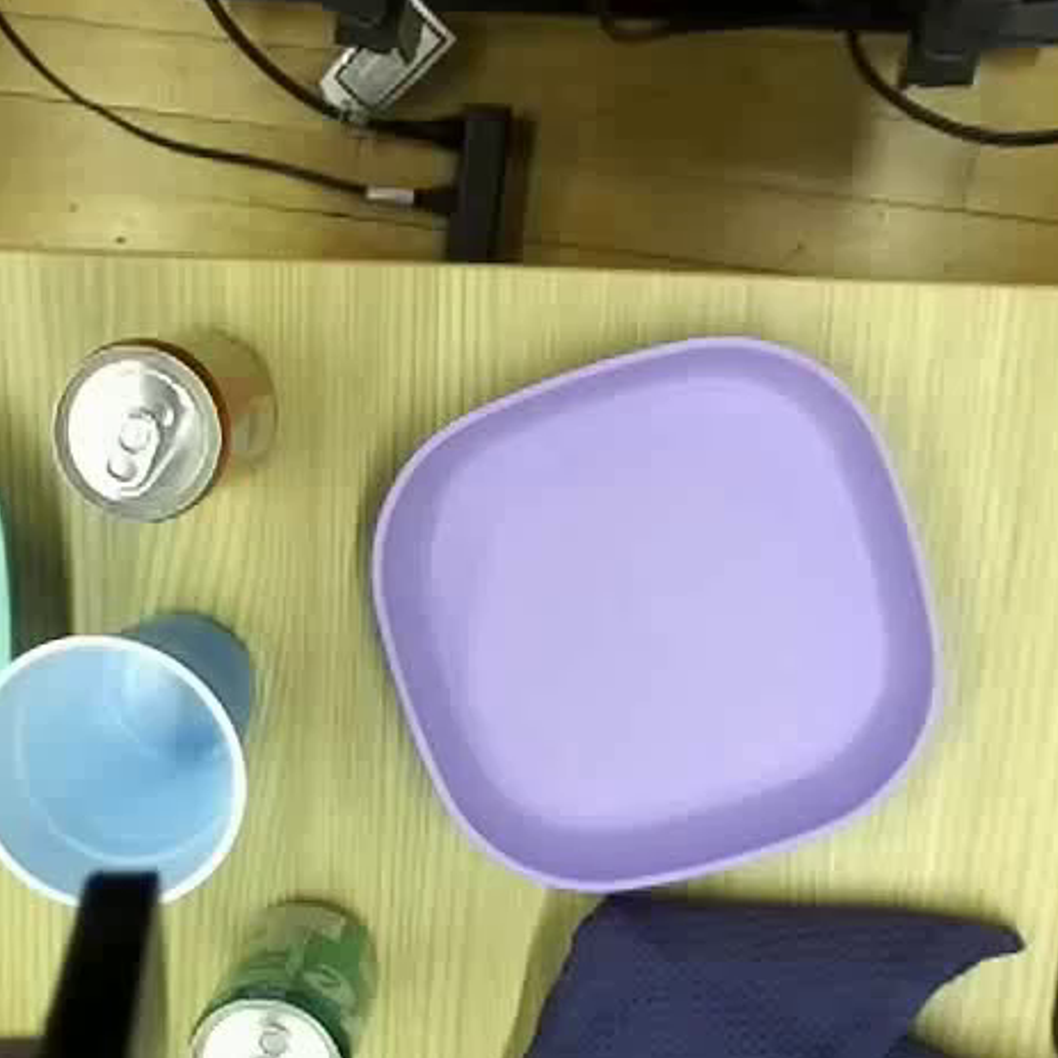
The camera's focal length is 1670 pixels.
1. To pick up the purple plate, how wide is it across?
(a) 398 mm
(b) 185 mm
b
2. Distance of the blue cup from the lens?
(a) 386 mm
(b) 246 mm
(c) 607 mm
c
